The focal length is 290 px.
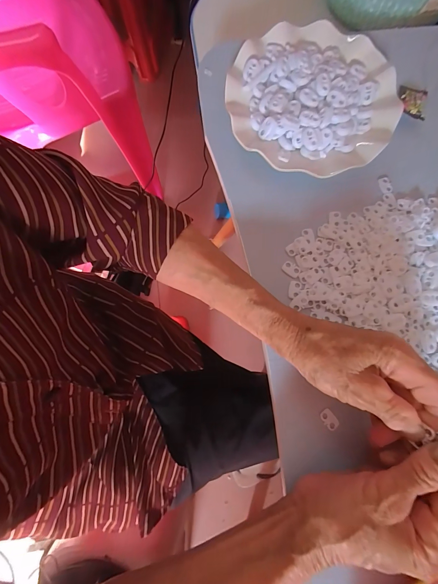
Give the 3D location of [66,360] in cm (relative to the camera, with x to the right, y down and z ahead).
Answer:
(-14.9, 6.7, 28.1)

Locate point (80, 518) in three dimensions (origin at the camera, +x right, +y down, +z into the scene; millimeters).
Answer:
(-169, 276, 349)

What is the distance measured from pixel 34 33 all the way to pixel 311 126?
0.54 metres

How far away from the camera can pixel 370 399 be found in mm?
192

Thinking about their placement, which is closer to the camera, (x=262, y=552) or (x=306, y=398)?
(x=262, y=552)

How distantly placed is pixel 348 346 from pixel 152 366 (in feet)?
0.82

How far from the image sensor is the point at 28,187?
0.21 m

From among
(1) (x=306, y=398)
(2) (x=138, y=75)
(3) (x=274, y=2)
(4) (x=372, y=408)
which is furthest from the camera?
(2) (x=138, y=75)

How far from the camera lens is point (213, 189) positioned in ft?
3.20

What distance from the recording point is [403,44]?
13.06 inches

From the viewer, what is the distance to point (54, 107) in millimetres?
646

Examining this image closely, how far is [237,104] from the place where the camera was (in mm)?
306

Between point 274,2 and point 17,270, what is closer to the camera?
point 17,270

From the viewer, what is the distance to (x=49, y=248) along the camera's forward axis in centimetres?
24.8

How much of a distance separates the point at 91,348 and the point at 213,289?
15.9cm

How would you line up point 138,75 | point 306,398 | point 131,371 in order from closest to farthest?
point 306,398
point 131,371
point 138,75

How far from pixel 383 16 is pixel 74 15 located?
2.964 feet

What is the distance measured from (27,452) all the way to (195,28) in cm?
60.9

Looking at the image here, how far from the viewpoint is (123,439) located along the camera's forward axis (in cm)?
36.3

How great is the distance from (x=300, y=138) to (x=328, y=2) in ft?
1.05

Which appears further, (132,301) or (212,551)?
(132,301)

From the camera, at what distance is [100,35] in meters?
0.87

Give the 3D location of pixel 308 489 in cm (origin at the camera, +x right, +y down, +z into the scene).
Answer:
(6.7, 14.8, 21.5)
